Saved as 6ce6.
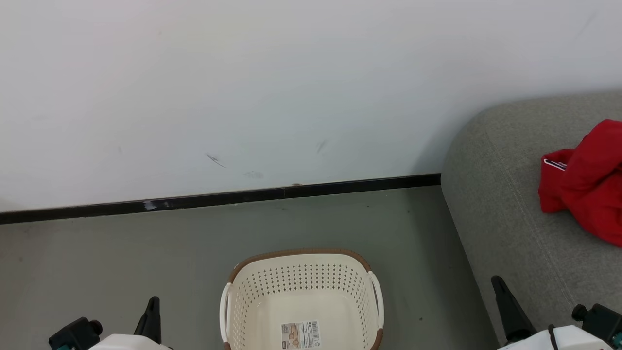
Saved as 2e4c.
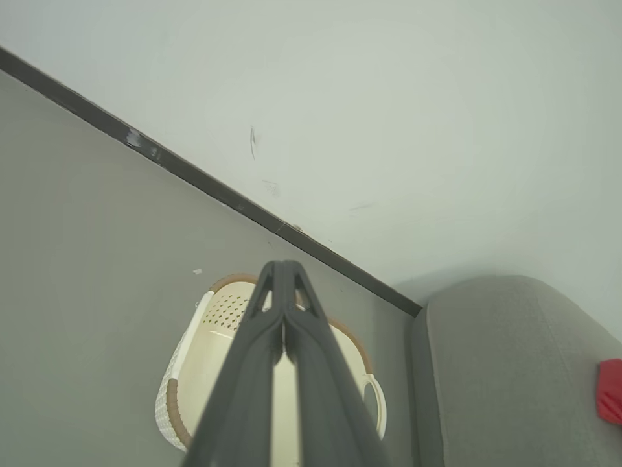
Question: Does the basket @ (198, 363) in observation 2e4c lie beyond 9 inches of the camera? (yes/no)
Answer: Yes.

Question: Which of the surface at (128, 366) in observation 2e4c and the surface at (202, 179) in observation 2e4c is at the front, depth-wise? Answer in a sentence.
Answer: From the camera's viewpoint, the closer of the surface at (128, 366) in observation 2e4c and the surface at (202, 179) in observation 2e4c is the surface at (128, 366) in observation 2e4c.

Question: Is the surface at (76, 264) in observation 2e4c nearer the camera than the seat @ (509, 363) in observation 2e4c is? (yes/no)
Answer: Yes.

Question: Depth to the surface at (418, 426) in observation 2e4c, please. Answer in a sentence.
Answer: The camera is separated from the surface at (418, 426) in observation 2e4c by 24.7 inches.

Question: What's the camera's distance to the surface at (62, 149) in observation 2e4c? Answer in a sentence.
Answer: Measured from the camera, the surface at (62, 149) in observation 2e4c is 18.4 inches away.

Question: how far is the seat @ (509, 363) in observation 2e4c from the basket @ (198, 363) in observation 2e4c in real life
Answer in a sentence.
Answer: The 3D distance between the basket @ (198, 363) in observation 2e4c and the seat @ (509, 363) in observation 2e4c comes to 19.9 inches.

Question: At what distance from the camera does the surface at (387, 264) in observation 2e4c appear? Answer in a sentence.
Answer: From the lens, the surface at (387, 264) in observation 2e4c is about 30.6 inches away.

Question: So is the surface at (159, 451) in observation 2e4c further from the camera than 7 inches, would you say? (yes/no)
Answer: Yes.

